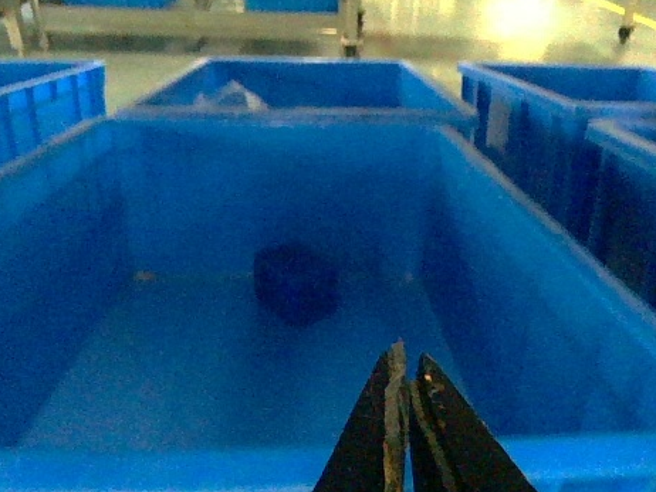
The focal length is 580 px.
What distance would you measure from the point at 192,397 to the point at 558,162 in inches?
17.17

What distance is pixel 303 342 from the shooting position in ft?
1.569

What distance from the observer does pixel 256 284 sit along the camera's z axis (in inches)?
20.96

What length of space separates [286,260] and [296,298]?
0.135 feet

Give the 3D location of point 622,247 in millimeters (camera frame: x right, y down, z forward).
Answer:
(259, 1, 491)

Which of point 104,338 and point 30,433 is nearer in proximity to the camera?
point 30,433

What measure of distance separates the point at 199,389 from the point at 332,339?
0.116 meters

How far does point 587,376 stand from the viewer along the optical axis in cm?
23.1

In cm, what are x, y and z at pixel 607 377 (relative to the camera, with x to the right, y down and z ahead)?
(10.8, 5.1, 21.6)

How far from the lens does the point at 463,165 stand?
429mm

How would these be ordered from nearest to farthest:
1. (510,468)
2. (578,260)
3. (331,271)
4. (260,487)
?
(510,468), (260,487), (578,260), (331,271)

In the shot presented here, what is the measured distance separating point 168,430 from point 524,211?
0.880ft

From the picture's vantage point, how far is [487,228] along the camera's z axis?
0.368 meters

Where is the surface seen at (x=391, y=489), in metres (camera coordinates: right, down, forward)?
(0.008, 0.030, 0.070)

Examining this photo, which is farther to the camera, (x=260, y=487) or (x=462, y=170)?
(x=462, y=170)

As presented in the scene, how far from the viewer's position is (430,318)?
0.504 metres

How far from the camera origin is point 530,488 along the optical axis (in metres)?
0.069

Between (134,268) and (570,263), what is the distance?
0.439 m

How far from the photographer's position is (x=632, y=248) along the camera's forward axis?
473mm

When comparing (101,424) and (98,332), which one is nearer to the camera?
(101,424)

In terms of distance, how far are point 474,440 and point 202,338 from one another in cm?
42.9

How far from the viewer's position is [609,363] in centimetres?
21.5

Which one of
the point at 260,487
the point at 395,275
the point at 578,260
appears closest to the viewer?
the point at 260,487
